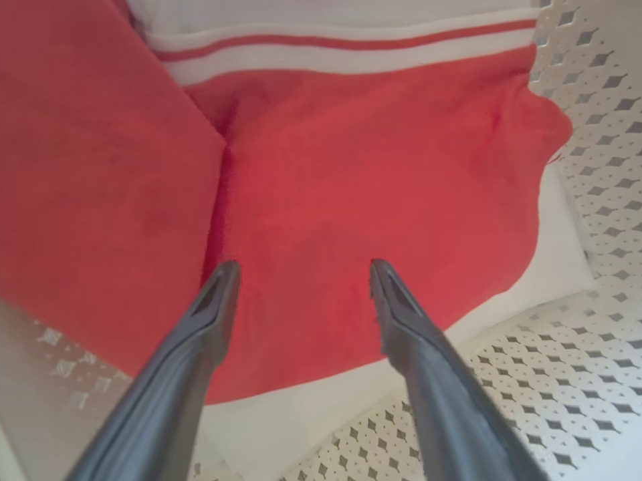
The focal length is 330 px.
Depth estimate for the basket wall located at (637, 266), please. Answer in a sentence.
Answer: From the viewpoint of this photo, the basket wall located at (637, 266) is 162 millimetres away.
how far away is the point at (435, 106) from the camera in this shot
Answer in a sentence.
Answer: The point at (435, 106) appears at a camera distance of 149 millimetres.
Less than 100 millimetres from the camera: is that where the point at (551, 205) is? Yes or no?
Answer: No.
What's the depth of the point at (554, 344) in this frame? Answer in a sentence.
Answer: Along the camera's viewing axis, the point at (554, 344) is 192 millimetres out.
